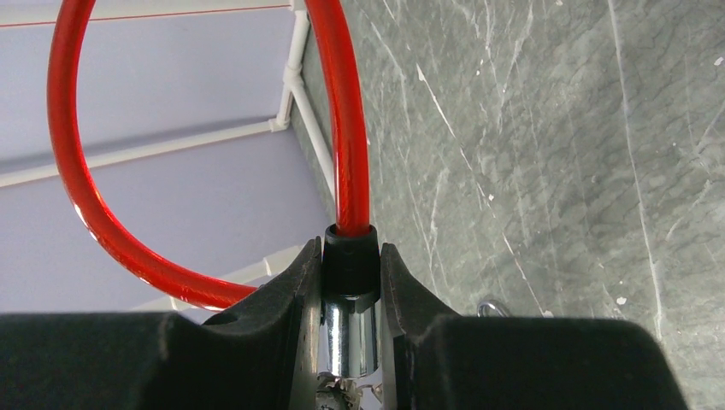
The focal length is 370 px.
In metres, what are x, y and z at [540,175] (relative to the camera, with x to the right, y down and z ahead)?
(0.147, -0.024, 0.316)

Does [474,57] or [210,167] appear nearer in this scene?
[474,57]

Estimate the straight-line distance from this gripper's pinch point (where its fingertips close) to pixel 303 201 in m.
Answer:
0.758

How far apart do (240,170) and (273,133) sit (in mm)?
132

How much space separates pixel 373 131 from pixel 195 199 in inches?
18.86

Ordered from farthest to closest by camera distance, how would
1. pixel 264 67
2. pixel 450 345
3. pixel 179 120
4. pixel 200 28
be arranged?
pixel 179 120 → pixel 264 67 → pixel 200 28 → pixel 450 345

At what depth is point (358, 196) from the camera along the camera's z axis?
0.131 meters

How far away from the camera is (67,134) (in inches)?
5.84

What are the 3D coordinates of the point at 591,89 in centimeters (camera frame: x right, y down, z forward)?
(15.7, -8.0, 25.9)

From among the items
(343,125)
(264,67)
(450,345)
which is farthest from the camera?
(264,67)

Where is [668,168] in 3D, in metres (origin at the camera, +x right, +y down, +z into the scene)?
(0.187, -0.022, 0.230)

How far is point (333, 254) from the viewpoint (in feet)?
0.417

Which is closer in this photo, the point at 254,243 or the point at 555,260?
the point at 555,260

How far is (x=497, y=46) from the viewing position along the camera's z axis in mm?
321

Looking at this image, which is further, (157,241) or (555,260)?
(157,241)

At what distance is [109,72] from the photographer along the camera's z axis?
0.620 metres

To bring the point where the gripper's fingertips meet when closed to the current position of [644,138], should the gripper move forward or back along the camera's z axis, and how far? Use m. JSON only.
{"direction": "forward", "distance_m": 0.089}

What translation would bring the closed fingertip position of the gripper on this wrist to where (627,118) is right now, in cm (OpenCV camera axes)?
(17.7, -7.5, 9.4)

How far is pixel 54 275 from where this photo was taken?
68.6cm

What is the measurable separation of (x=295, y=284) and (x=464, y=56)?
1.071 feet

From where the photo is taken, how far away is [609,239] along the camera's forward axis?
276mm

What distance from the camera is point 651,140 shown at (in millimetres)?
234

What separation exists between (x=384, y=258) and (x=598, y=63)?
9.00 inches

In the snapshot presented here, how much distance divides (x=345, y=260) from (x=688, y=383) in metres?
0.284

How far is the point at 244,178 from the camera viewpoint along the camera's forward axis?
0.870 m

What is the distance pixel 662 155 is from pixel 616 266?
0.297 ft

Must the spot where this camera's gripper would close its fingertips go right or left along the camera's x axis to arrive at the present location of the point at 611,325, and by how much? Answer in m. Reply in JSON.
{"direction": "right", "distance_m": 0.029}
